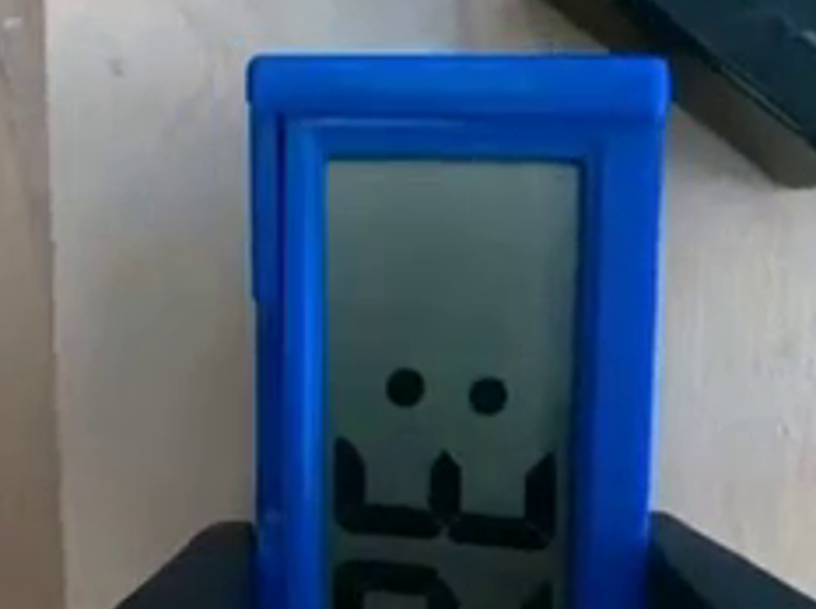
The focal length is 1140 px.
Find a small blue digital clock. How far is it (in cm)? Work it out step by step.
Position in the image: (457, 173)
Edges: (257, 423), (649, 423)
Size in the image = 649 − 257 = 392 px
True size ≈ 3.1 cm
Distance from the camera = focal length × true size / size in the image = 1140 × 3.1 / 392 = 9.0 cm
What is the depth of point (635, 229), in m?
0.09
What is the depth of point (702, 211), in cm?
10.7
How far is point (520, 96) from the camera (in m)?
0.09
